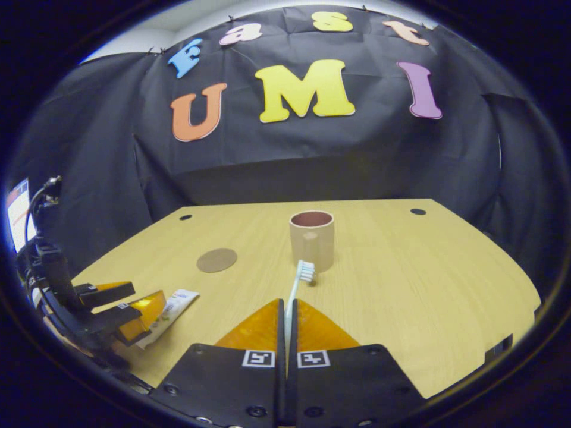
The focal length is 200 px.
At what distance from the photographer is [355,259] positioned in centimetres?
31.5

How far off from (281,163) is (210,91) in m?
0.553

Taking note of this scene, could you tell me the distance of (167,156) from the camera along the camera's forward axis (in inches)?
30.51

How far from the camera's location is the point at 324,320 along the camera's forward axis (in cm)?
10.3

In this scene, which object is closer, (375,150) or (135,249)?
(135,249)

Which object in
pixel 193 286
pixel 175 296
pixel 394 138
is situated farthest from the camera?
pixel 394 138

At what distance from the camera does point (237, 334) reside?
84 millimetres

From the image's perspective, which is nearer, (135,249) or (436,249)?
(436,249)

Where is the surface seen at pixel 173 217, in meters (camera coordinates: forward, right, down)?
(0.679, -0.455, 0.012)

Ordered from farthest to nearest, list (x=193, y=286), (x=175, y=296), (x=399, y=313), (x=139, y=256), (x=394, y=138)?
(x=394, y=138)
(x=139, y=256)
(x=193, y=286)
(x=175, y=296)
(x=399, y=313)

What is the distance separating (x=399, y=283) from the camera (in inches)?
9.19

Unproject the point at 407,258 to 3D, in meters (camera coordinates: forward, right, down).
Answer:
(0.285, 0.221, 0.091)

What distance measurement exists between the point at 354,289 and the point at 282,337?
0.199 metres

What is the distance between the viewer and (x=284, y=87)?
0.579 metres

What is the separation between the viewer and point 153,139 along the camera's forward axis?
0.741 m

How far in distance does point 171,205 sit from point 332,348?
100.5cm

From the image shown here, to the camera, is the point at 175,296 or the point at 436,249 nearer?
the point at 175,296

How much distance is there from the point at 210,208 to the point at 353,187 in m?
0.548

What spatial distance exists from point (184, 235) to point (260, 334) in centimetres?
49.8

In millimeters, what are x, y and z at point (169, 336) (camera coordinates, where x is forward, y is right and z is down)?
(171, -163, 189)

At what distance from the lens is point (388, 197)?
2.013ft

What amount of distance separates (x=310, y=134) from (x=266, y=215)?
1.154ft

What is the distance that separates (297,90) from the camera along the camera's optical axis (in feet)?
1.870
